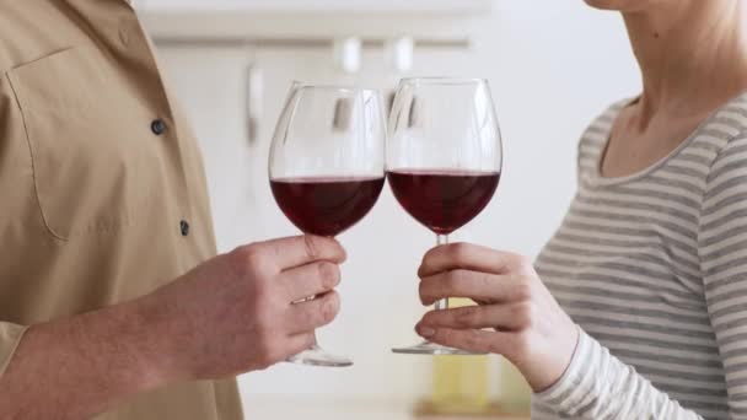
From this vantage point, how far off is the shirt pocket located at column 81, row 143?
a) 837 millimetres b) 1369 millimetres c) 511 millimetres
b
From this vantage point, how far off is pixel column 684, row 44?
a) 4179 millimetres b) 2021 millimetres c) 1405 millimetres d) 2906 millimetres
c
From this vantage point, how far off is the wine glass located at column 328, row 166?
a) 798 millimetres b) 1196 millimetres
b
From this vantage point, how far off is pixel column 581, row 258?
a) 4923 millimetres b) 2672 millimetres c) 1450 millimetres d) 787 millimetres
c
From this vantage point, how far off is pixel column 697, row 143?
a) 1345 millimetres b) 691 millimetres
a
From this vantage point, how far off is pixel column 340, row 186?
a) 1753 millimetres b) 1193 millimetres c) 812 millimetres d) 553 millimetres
b
